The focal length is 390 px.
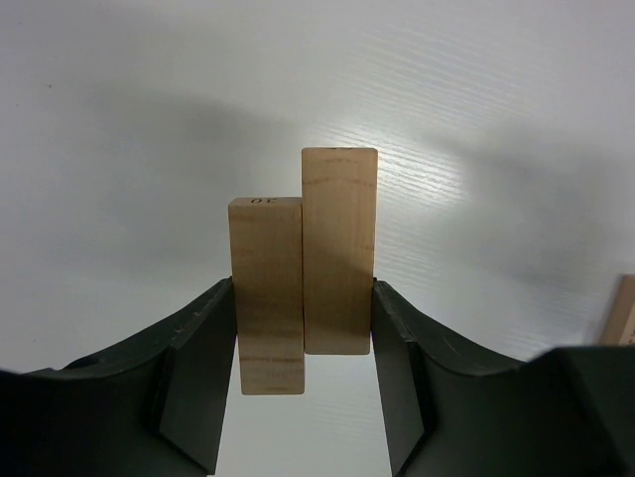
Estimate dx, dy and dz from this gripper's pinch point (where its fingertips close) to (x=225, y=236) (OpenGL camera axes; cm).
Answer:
(-5.4, 2.0, -9.6)

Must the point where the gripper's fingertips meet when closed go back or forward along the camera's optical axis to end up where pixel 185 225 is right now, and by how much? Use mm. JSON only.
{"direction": "forward", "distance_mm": 91}

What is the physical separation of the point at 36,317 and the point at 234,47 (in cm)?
20.9

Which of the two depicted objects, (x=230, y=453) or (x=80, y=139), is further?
(x=230, y=453)

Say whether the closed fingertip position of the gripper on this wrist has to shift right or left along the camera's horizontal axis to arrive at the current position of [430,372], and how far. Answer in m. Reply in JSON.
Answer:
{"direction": "right", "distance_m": 0.025}

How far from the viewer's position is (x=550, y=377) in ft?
0.12

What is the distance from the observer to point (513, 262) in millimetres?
273

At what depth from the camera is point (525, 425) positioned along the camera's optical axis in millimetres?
41

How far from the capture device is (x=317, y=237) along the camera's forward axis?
12.9 cm

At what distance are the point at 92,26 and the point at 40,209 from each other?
108mm

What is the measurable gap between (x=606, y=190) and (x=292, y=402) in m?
0.27

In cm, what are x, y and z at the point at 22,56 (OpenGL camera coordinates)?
(-16.0, 9.8, -20.6)

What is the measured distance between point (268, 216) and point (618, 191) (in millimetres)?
265

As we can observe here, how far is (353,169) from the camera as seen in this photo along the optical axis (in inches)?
4.84

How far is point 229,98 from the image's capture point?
0.733 ft

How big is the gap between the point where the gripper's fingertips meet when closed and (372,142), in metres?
0.12

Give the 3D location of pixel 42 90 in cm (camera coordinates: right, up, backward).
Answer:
(-15.4, 8.1, -21.2)

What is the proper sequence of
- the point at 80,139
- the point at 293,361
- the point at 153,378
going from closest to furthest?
1. the point at 153,378
2. the point at 293,361
3. the point at 80,139

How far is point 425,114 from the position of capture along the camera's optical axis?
23.8 cm

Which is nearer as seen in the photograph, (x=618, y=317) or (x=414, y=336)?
(x=414, y=336)

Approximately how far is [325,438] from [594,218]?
0.25 meters

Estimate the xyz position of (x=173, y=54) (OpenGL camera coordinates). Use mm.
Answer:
(-82, 102, -214)

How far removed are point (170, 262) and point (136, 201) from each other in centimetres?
4.3

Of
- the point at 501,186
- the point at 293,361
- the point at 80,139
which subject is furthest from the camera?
the point at 501,186

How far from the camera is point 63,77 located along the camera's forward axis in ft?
0.69

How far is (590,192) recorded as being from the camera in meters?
0.27

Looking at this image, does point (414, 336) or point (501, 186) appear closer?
point (414, 336)
